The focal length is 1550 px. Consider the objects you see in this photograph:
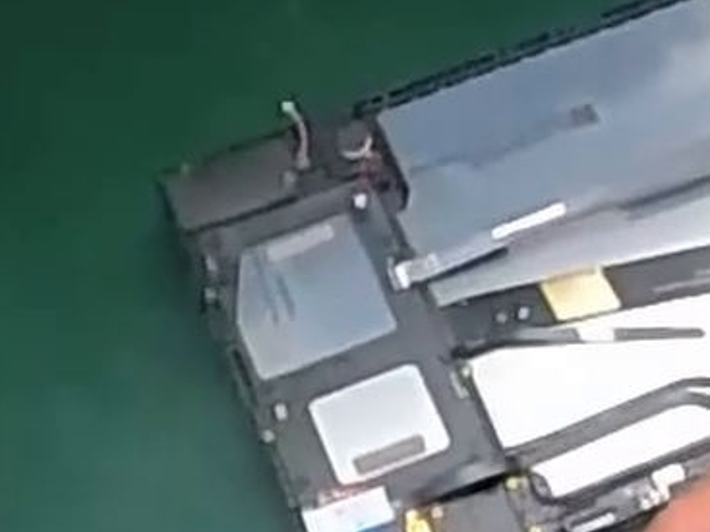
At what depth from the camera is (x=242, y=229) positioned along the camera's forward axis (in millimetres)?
448

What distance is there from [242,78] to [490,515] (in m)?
0.19

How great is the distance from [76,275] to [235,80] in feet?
0.30

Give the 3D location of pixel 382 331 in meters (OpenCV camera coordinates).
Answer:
(0.008, 0.018, 0.431)

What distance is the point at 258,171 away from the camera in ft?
1.50

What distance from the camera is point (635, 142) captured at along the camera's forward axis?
1.483 ft

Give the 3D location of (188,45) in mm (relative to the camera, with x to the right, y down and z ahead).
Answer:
(-56, -74, 538)

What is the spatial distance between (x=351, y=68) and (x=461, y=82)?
68mm

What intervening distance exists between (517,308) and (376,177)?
0.06 m

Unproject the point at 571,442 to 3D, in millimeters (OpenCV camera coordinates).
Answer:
(58, 47, 408)

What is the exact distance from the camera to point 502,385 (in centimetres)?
42.1

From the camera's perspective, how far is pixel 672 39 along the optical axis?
1.537ft

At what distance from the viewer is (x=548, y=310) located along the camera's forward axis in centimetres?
43.0

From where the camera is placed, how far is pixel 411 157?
0.46 m

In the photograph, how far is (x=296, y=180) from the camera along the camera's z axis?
45.3 cm

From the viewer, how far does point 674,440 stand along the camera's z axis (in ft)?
1.32
